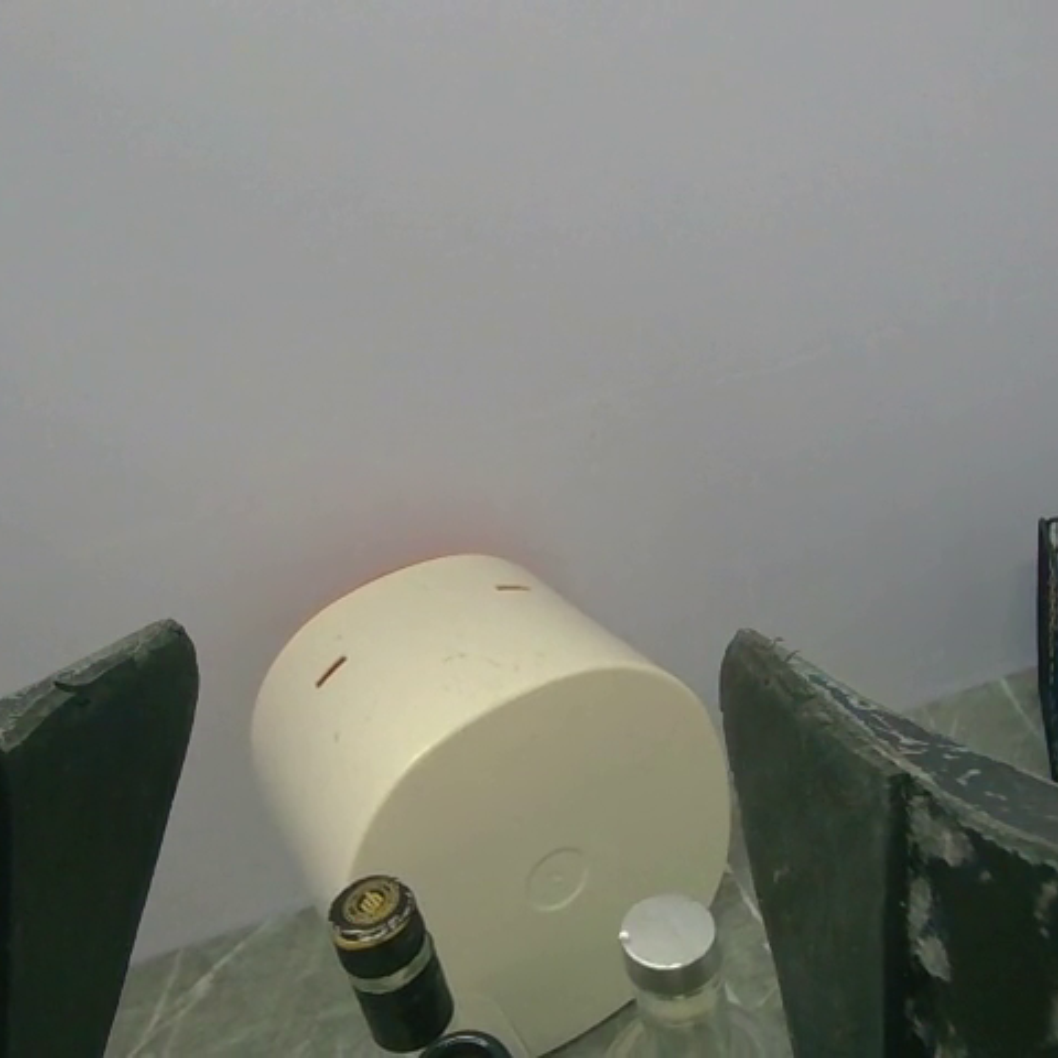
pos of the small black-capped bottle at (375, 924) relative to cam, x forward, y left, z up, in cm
(29.4, 3.6, -12.1)

